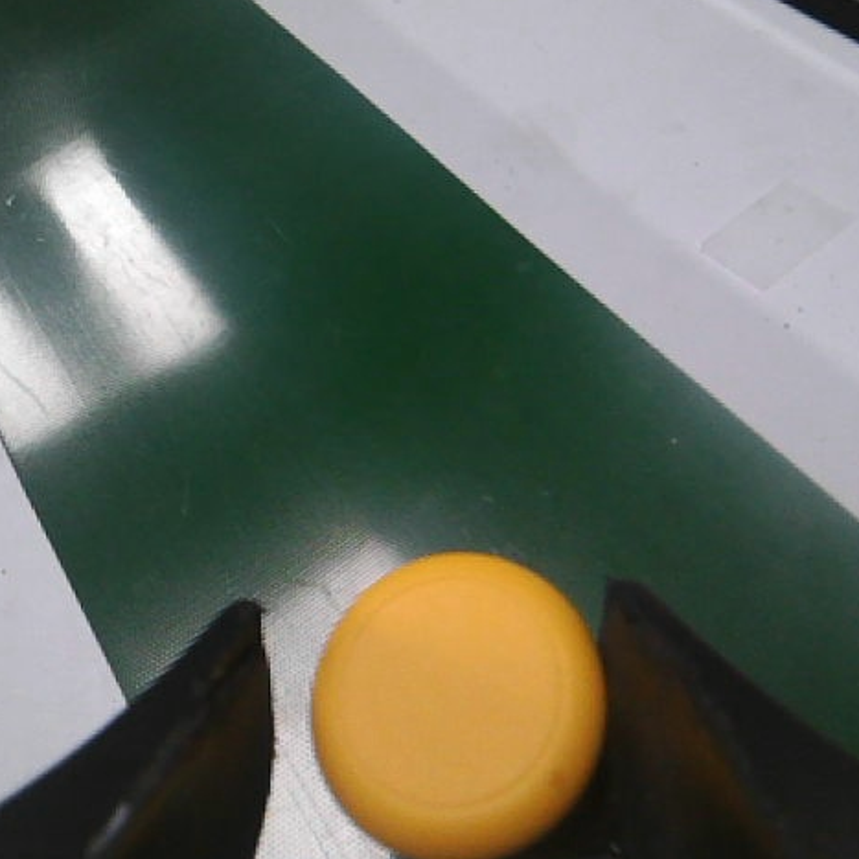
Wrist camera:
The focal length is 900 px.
<question>distance gripper fingertips→the yellow button, in inches? Just the number.</question>
<answer>0.2</answer>
